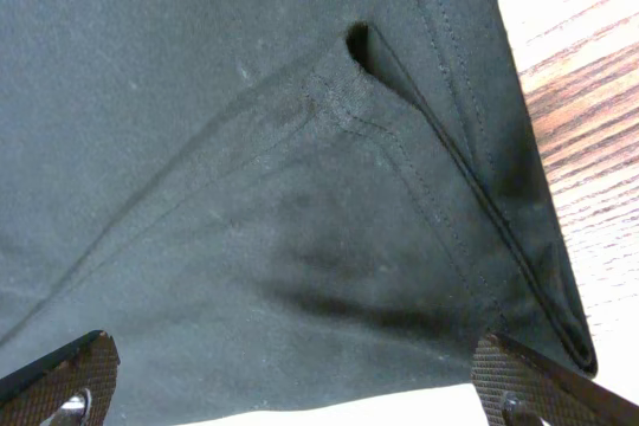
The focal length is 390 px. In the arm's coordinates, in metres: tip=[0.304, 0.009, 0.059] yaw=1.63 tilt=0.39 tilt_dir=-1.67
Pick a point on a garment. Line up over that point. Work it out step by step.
Garment: pixel (233, 184)
Where the gripper would land: (357, 243)
Error right in the image: about -0.058 m
Error up in the image: about 0.016 m
Image right, in the arm's axes = (cos(yaw), sin(yaw)) = (cos(1.63), sin(1.63)) = (-0.059, 0.998)
Image up, in the arm's axes = (-sin(yaw), cos(yaw)) = (-0.998, -0.059)
Move = error right * image right + error up * image up = -0.058 * (-0.059, 0.998) + 0.016 * (-0.998, -0.059) = (-0.013, -0.059) m
New position = tip + move = (0.304, 0.009) + (-0.013, -0.059) = (0.291, -0.050) m
Length of the move = sqrt((-0.013)^2 + (-0.059)^2) = 0.060 m
Lined up before the move (within 0.02 m)? 0.060 >= 0.02, so no
